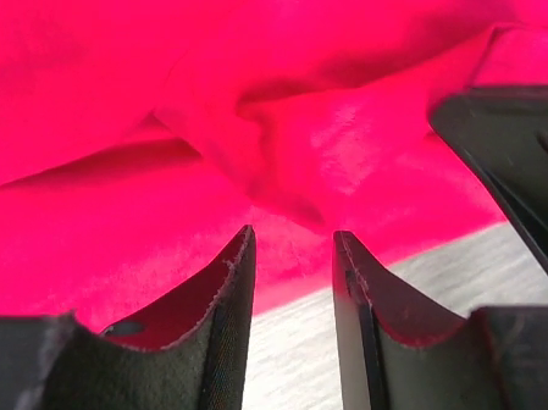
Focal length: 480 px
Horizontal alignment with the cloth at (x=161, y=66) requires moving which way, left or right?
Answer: Left.
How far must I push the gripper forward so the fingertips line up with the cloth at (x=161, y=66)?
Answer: 4.0 centimetres.
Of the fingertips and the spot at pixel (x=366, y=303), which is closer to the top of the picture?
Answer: The fingertips.
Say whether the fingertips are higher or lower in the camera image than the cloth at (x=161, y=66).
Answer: Lower.
